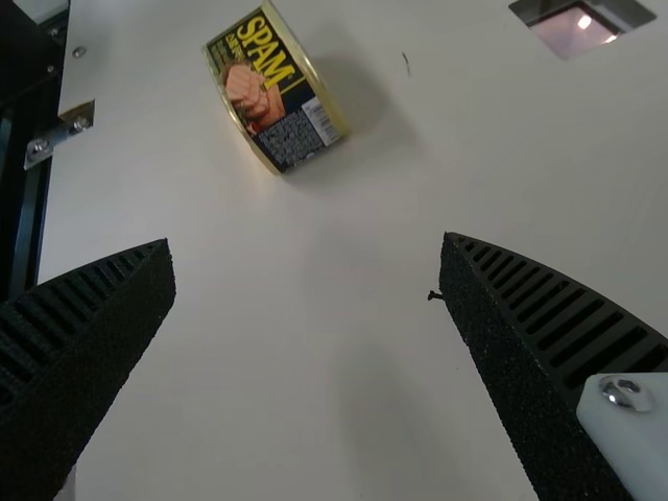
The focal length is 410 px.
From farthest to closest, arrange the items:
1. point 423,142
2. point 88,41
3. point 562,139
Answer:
point 88,41, point 423,142, point 562,139

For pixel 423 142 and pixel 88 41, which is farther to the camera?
pixel 88 41

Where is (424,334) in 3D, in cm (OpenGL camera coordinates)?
(4.0, -3.8, -18.3)

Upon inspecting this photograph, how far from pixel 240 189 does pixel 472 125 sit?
5.60 inches

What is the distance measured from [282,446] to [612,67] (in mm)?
249

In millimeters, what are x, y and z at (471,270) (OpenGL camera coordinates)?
(34, -5, -101)

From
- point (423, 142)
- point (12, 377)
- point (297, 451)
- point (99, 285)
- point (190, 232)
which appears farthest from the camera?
point (190, 232)

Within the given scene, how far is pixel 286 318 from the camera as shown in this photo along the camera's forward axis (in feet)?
0.683

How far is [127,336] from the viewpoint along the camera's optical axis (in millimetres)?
95

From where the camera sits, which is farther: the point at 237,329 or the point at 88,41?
the point at 88,41

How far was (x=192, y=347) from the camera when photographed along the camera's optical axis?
218 mm

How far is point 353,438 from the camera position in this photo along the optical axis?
0.562 feet

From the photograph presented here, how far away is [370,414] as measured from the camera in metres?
0.174

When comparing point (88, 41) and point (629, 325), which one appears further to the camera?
point (88, 41)

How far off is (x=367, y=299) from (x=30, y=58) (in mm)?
449

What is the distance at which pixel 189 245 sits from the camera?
0.250m

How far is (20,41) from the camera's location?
407 mm

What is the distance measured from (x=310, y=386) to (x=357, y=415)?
1.02 inches

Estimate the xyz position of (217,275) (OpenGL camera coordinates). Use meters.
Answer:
(-0.067, -0.014, -0.234)

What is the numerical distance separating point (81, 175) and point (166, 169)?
86mm

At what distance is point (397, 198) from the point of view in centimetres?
21.8

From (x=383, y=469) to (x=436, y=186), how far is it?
0.135 meters

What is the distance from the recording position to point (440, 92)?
0.240 m
